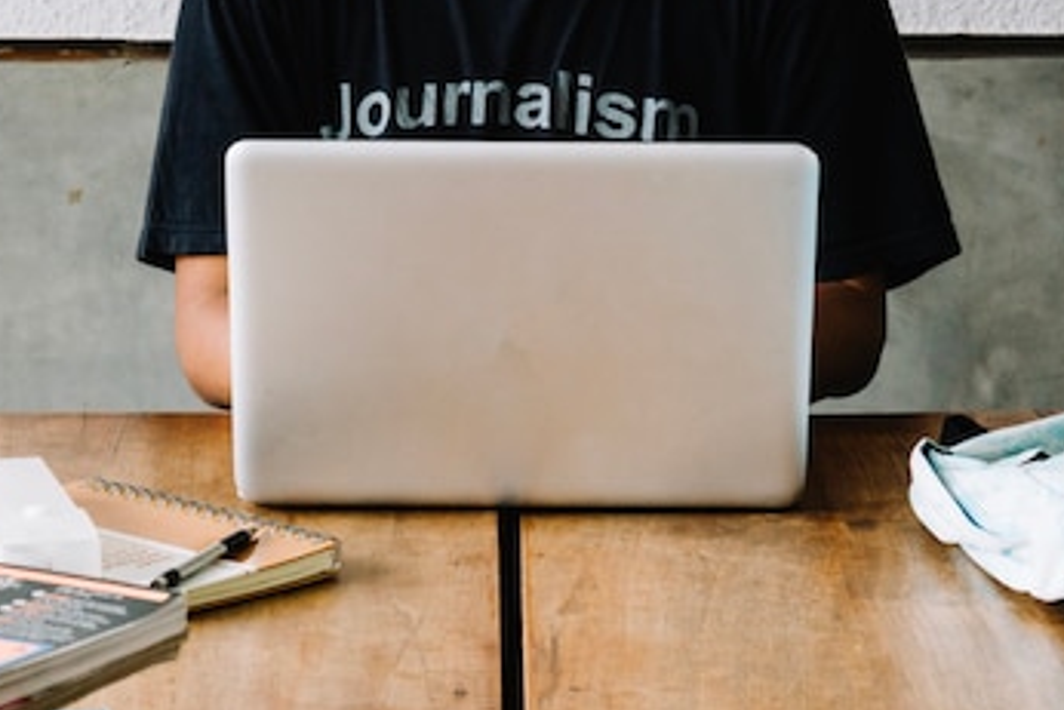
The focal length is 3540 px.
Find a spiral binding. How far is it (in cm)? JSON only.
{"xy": [201, 508], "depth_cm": 197.0}
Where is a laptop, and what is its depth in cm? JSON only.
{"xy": [518, 324], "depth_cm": 196.0}
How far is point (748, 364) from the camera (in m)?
1.975
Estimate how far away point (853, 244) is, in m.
2.438
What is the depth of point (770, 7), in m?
2.503
